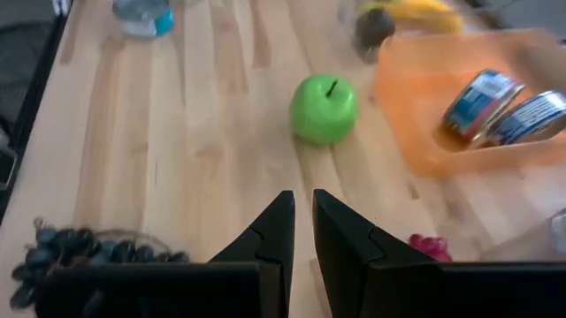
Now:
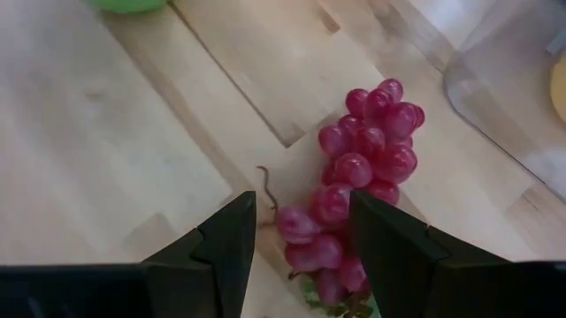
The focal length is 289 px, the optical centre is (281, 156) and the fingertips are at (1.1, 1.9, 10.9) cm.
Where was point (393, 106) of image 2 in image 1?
[437, 250]
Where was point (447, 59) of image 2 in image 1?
[485, 248]
